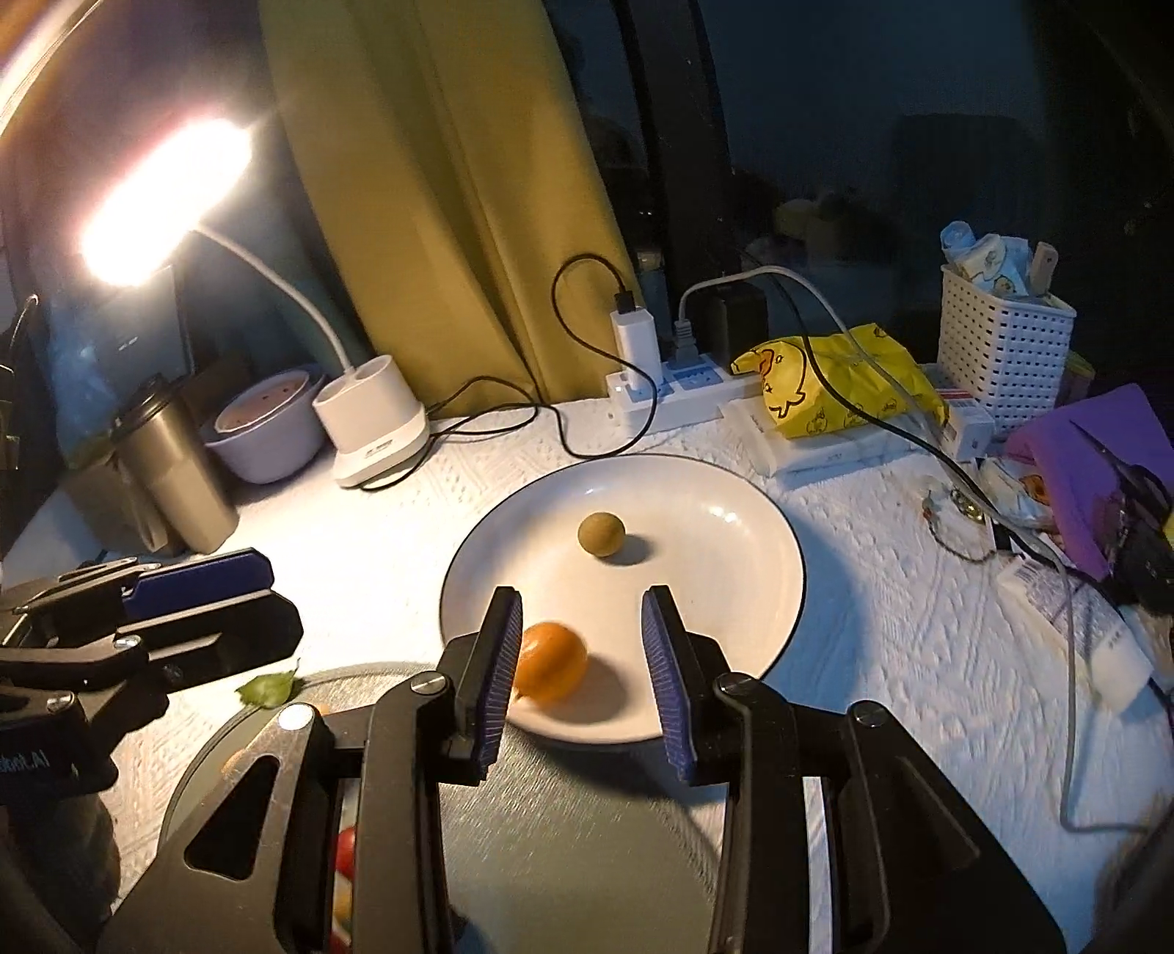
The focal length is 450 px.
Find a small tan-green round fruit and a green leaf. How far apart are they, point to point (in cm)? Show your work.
Small tan-green round fruit: pixel (602, 533), depth ~ 24.3 cm
Green leaf: pixel (271, 688), depth ~ 20.6 cm
Offset across the image ~ 22.3 cm
Depth offset = 24.3 - 20.6 = 3.7 cm
Straight-line distance = sqrt(offset across the image**2 + depth offset**2) = sqrt(22.3**2 + 3.7**2) = 22.6 cm
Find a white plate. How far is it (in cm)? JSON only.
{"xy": [742, 579], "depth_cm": 21.1}
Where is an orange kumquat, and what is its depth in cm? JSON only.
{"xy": [551, 660], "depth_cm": 17.1}
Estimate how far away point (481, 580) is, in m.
0.239
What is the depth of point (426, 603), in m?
0.252
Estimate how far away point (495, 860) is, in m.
0.128
